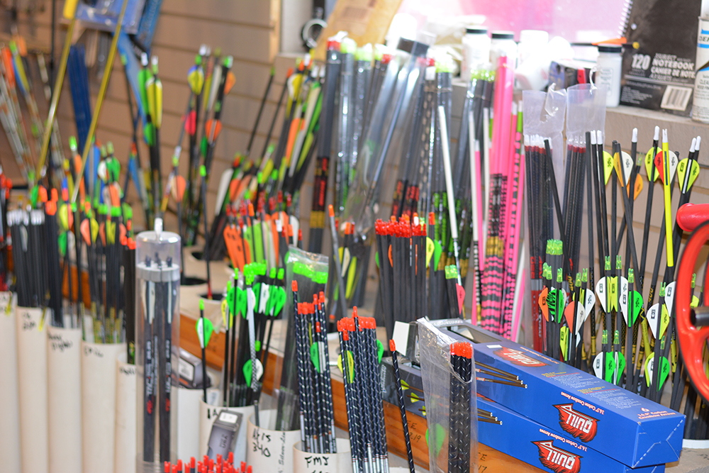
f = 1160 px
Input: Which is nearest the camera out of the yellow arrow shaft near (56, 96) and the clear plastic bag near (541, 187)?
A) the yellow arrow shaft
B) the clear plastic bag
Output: B
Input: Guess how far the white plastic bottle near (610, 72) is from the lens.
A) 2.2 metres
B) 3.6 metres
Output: A
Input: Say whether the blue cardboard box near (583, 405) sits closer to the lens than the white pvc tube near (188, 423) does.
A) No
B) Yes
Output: B
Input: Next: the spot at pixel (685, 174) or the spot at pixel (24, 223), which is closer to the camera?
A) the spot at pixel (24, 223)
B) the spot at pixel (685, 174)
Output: B
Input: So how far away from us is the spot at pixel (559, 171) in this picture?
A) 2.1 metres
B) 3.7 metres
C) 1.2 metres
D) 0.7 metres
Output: A
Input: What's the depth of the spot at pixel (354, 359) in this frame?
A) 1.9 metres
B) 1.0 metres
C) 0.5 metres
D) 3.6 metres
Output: A
